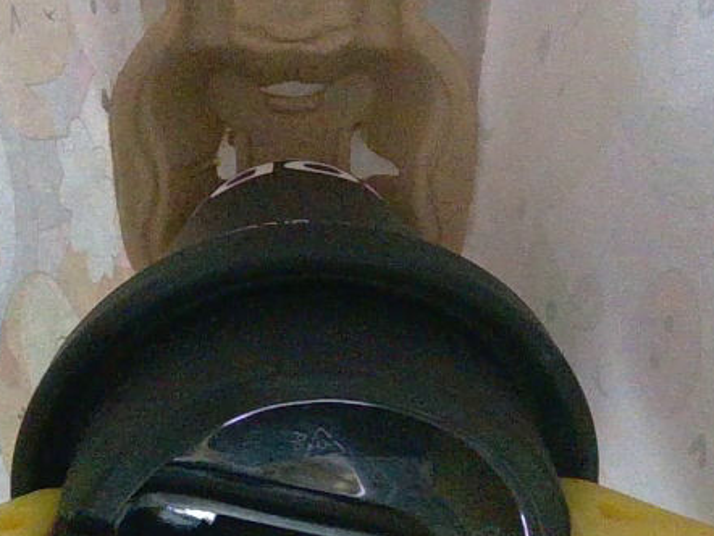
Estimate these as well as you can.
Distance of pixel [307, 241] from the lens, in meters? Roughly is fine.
0.08 m
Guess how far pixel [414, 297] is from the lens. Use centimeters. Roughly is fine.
8 cm
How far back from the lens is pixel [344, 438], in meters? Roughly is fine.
0.07 m
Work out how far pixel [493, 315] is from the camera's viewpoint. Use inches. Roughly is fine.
3 in
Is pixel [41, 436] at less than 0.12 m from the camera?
yes
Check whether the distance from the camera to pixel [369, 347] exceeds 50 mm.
yes
